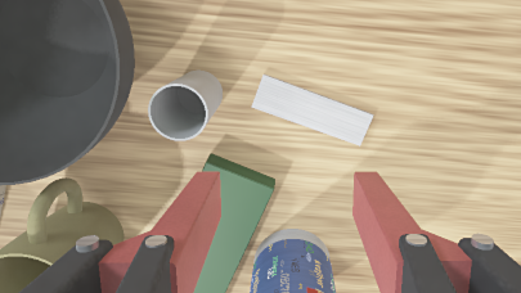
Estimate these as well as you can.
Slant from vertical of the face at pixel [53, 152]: 21°
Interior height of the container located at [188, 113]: 5.8 cm
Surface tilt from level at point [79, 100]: 38°
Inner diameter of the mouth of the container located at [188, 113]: 3.4 cm
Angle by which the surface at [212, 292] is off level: 0°
